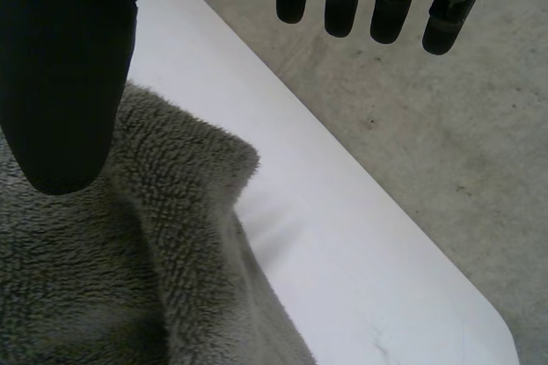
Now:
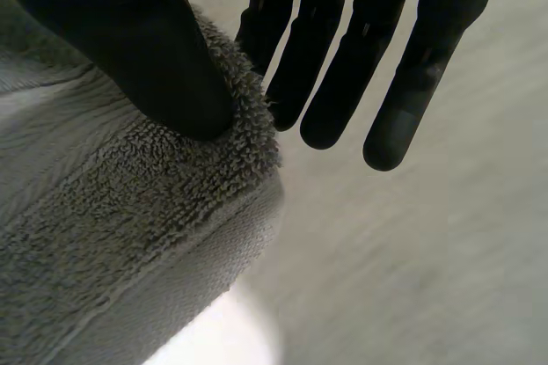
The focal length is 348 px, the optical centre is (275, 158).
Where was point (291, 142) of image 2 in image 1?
[507, 133]
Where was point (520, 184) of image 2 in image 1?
out of view
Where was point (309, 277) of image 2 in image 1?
[535, 264]
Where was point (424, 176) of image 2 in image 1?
out of view
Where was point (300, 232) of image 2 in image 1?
[522, 220]
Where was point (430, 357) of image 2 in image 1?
out of view
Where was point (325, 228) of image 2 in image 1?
out of view
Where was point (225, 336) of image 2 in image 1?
[468, 314]
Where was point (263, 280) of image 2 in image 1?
[482, 265]
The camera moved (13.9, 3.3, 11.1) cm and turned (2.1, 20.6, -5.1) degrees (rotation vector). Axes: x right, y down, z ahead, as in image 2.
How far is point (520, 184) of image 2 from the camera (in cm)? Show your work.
Match in image 1: out of view, so can't triangulate
Estimated depth ≈ 53.4 cm
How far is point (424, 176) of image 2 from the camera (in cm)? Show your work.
Match in image 1: out of view, so can't triangulate
Estimated depth ≈ 55.1 cm
